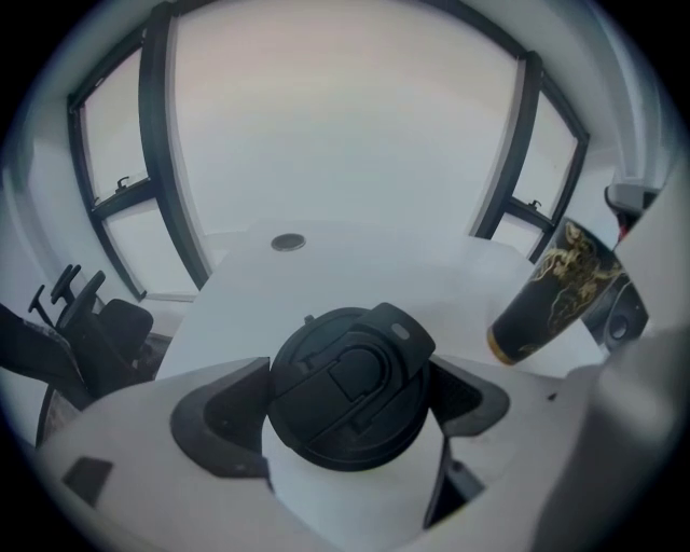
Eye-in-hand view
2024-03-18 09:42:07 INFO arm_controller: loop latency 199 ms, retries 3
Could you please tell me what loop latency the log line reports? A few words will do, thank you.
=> 199 ms
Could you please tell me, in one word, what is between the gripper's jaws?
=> Lid
Tell me the distance from the viewpoint to the point at <356, 383>. Report lengths in metres. Tell me briefly.
=> About 0.084 m.
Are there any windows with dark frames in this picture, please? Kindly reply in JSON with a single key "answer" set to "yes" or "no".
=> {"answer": "yes"}
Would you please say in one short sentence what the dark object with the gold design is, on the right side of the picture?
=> It is a black cup with a gold decoration.
Could you figure out which of the point at <267, 239> and the round black lid at pixel <350, 387> is farther away? Tell me briefly.
=> The more distant is the point at <267, 239>.
